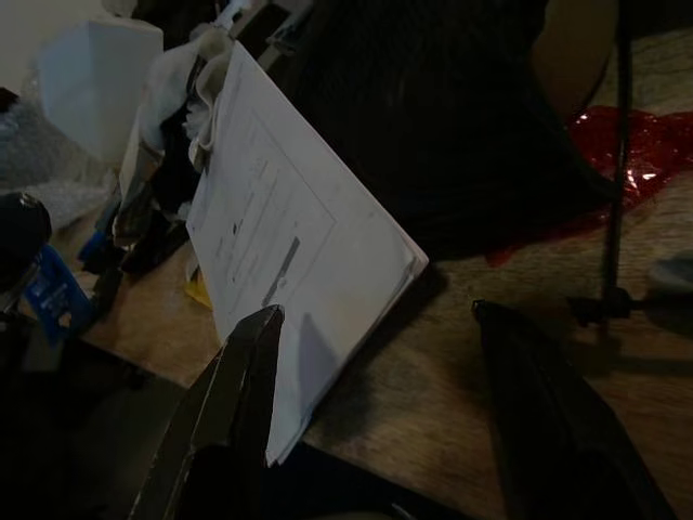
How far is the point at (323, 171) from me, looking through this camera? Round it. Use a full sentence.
From where the picture was taken, the point at (323, 171) is about 15 centimetres away.
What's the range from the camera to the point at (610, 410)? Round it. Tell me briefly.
The point at (610, 410) sits 8 centimetres from the camera.
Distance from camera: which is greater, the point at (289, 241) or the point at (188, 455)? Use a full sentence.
As for the point at (289, 241) and the point at (188, 455), the farther away is the point at (289, 241).
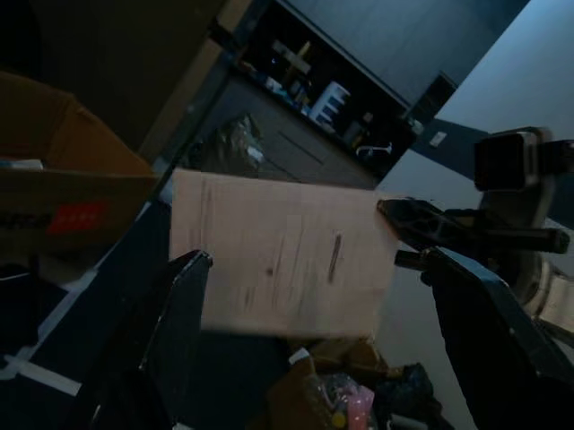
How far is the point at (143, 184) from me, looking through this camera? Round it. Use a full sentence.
From where the picture was taken, the point at (143, 184) is about 69 centimetres away.
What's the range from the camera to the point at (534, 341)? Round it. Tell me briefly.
The point at (534, 341) sits 7 centimetres from the camera.
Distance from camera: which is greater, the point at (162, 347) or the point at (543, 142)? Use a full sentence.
As for the point at (162, 347) and the point at (543, 142), the farther away is the point at (543, 142).
